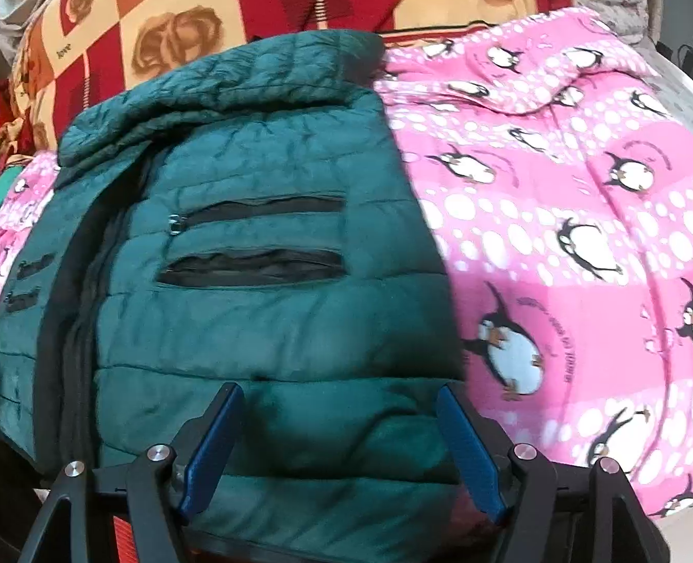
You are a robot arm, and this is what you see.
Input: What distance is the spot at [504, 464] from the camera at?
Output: 0.064 m
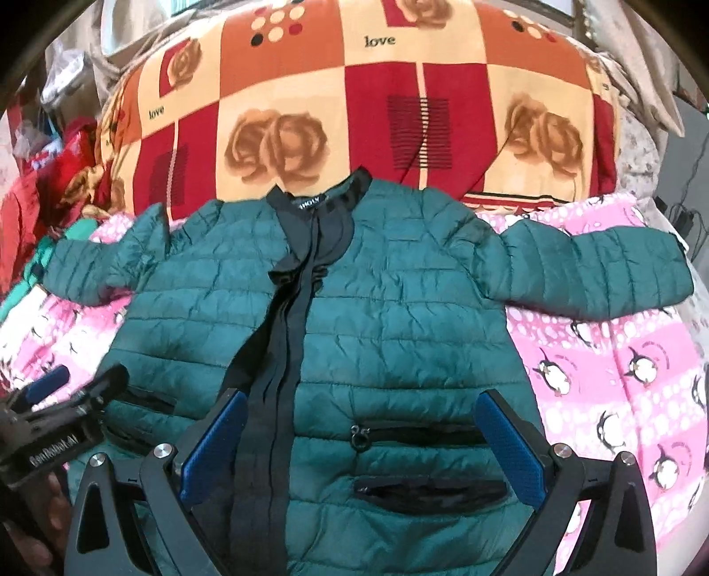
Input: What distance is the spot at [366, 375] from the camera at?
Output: 0.211 m
